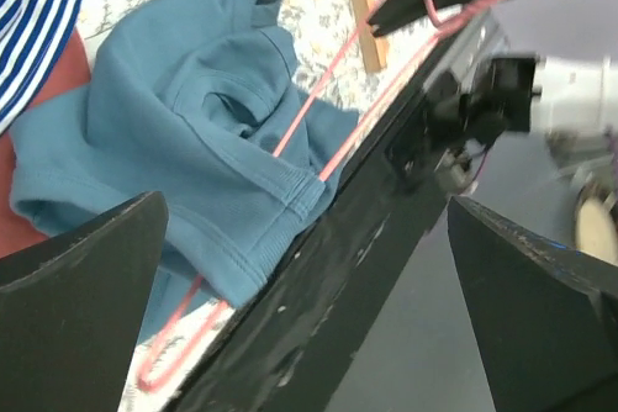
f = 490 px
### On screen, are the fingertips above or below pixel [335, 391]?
above

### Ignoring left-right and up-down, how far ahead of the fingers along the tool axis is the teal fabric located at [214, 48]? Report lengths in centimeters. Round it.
25

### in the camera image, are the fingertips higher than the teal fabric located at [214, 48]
no

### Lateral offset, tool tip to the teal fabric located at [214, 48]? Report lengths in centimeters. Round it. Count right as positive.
-8

